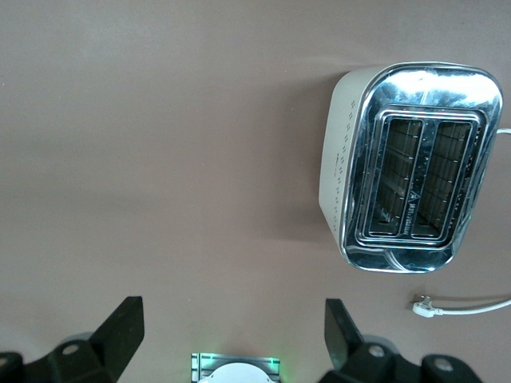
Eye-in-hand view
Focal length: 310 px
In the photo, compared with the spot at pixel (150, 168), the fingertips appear lower.
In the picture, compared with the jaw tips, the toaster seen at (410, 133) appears higher.
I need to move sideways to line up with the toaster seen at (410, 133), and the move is 18.4 centimeters right.
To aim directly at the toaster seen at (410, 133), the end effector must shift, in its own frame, up.
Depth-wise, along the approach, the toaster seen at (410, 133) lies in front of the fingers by 19.1 centimeters.
